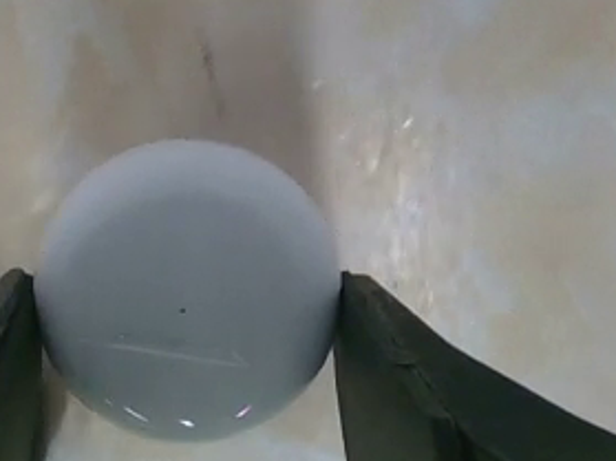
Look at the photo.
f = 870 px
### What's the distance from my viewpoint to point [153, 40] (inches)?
The camera sees point [153, 40] at a depth of 6.3 in.

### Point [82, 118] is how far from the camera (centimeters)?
In camera coordinates, point [82, 118] has a depth of 16.3 cm.

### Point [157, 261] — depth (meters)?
The camera sees point [157, 261] at a depth of 0.126 m.

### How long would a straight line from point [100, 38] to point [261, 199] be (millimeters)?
A straight line from point [100, 38] to point [261, 199] would be 54 mm long.

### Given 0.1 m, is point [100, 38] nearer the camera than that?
no

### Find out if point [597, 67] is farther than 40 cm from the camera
no

